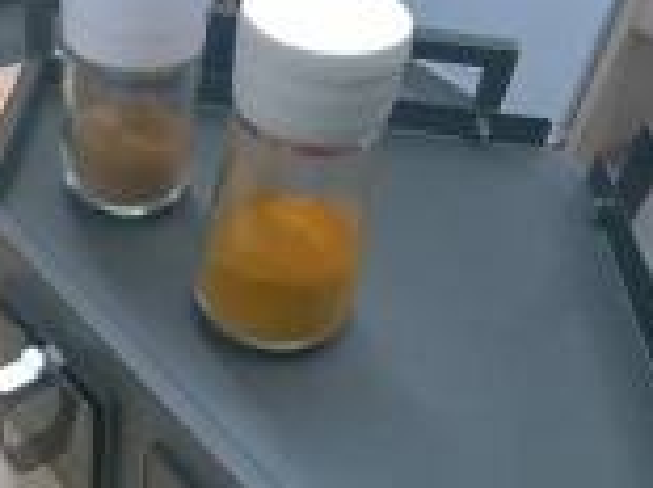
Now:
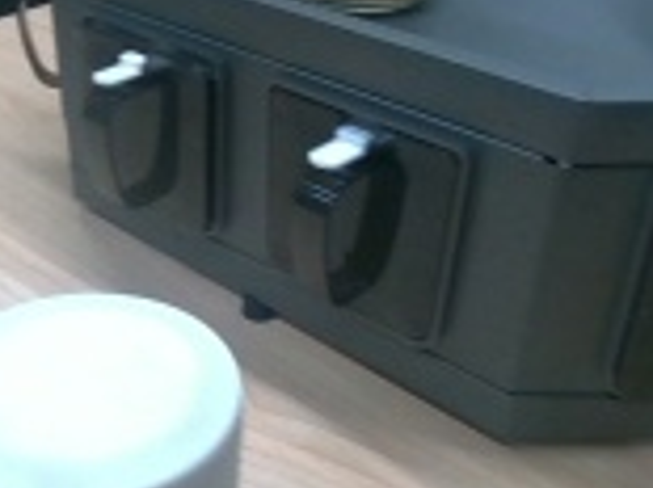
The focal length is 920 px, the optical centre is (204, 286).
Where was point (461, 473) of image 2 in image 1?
out of view
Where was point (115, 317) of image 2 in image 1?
out of view
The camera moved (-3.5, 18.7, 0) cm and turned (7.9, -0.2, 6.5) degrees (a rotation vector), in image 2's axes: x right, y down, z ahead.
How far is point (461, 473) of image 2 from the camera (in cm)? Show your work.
Match in image 1: out of view, so can't triangulate
Estimated depth ≈ 33.5 cm
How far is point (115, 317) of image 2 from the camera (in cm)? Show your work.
Match in image 1: out of view, so can't triangulate
Estimated depth ≈ 18.2 cm
